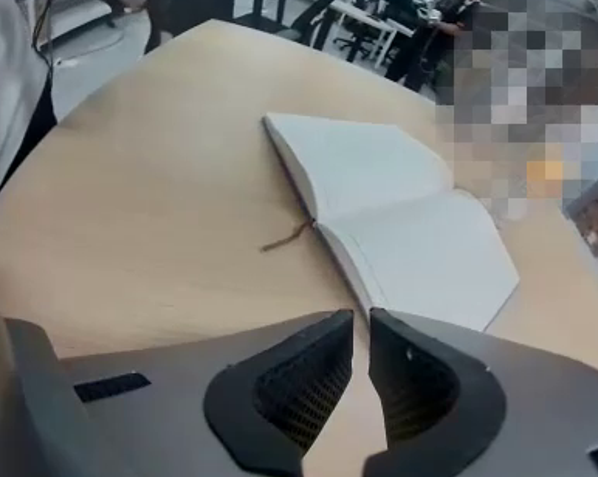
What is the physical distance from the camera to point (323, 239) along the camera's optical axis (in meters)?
0.186

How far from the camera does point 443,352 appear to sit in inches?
2.52

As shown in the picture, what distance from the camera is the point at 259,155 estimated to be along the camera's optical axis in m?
0.216

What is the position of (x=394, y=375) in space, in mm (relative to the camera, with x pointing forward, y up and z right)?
(86, -58, 36)

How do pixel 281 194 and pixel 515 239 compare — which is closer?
pixel 281 194

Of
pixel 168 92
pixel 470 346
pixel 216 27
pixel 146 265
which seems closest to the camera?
pixel 470 346

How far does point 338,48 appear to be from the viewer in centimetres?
251.6

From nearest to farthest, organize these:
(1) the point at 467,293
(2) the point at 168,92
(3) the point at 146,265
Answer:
(3) the point at 146,265
(1) the point at 467,293
(2) the point at 168,92

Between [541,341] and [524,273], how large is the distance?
9.5cm

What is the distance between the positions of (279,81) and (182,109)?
15.8 cm

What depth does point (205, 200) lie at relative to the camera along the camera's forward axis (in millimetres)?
179

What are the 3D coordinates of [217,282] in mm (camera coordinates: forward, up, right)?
(152, -28, -52)

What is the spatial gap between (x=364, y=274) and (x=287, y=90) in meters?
0.280

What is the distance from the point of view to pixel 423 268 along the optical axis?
0.176 meters

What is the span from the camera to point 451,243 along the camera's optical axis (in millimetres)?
197

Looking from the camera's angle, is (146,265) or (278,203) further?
(278,203)

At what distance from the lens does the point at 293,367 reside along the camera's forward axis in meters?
0.071

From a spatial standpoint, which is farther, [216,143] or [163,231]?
[216,143]

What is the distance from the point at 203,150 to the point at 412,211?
20.4cm

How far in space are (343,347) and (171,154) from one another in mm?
200

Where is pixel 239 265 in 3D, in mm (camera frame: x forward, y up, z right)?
(161, -18, -40)

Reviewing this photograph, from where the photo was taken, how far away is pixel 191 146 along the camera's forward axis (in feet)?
0.662

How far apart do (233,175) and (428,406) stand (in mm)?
198
